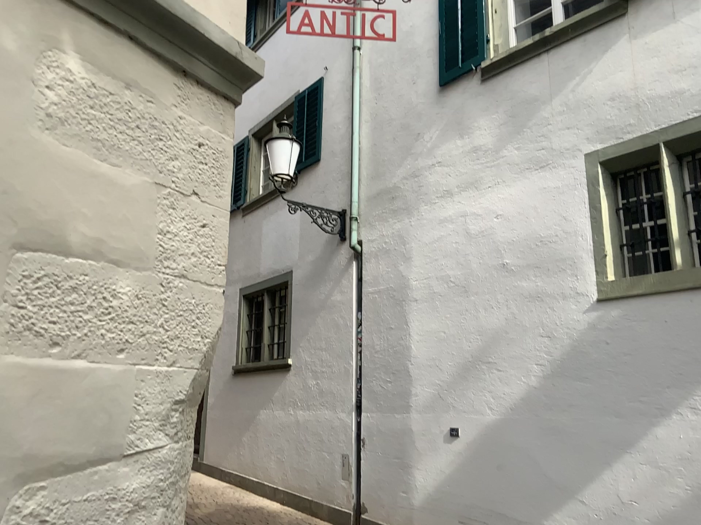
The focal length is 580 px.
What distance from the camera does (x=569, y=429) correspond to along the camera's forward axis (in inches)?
187

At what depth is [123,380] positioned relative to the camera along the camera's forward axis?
1.70 metres

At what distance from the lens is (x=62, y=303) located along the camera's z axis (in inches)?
62.1

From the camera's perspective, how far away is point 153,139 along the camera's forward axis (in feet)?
6.23

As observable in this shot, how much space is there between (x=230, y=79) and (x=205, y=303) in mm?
868

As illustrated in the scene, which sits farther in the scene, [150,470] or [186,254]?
[186,254]

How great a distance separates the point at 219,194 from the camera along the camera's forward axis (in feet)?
6.98

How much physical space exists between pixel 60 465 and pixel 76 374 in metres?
0.23

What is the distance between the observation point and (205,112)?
2119mm

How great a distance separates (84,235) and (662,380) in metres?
4.10

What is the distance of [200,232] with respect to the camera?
203 cm

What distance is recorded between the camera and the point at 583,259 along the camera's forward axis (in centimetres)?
482

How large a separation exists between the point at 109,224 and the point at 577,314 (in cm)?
408

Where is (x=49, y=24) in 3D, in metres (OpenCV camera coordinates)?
(-0.83, -0.67, 1.64)

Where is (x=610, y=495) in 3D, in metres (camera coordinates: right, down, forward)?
(2.01, 1.76, 4.41)

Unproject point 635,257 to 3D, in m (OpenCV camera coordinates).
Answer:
(2.27, -0.05, 4.55)

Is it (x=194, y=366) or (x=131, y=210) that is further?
(x=194, y=366)

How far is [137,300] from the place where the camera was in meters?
1.77

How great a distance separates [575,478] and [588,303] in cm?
141

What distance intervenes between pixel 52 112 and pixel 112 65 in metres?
0.28
